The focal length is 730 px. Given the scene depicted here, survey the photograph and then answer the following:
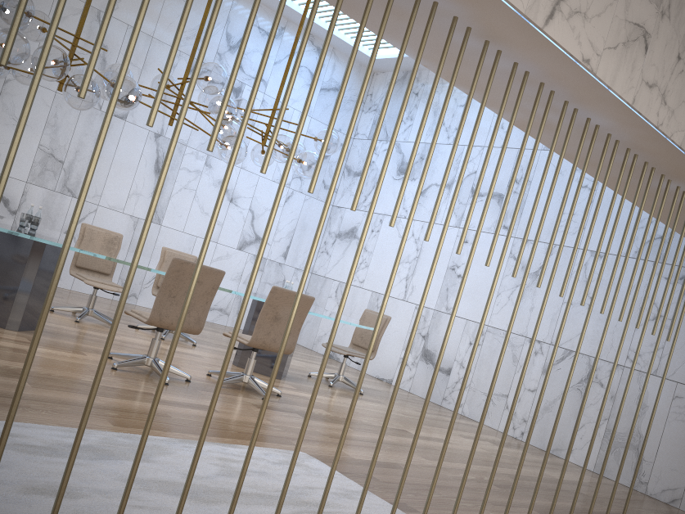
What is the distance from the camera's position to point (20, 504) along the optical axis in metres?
2.69

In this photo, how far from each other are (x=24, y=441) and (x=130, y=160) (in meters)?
7.53

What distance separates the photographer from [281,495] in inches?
121

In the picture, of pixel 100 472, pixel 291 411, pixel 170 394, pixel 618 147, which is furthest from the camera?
pixel 291 411

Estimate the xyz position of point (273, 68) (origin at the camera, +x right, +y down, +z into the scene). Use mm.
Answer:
(-1099, -3016, 11660)

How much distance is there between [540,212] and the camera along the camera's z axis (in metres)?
9.61

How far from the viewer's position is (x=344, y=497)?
162 inches

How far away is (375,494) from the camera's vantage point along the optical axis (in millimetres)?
4404

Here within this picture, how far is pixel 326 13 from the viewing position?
11520mm

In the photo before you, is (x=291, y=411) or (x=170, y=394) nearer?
(x=170, y=394)

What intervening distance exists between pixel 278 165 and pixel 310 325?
277 cm

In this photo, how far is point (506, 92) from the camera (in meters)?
3.56

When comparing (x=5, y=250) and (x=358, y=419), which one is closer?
(x=5, y=250)

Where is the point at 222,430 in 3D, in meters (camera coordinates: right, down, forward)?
(-0.80, 1.16, 4.83)

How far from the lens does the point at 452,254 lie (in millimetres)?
10534

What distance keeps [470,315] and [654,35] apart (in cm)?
652

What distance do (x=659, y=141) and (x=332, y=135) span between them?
407cm

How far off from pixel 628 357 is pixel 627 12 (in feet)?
18.0

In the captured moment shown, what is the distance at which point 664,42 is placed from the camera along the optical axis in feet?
12.8

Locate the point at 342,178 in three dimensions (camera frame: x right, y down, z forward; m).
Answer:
(0.00, -1.38, 12.86)

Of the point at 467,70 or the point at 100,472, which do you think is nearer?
the point at 100,472

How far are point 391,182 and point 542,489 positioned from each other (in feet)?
21.7

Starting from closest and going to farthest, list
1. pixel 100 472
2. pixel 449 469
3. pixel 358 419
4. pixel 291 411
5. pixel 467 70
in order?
pixel 100 472
pixel 467 70
pixel 449 469
pixel 291 411
pixel 358 419
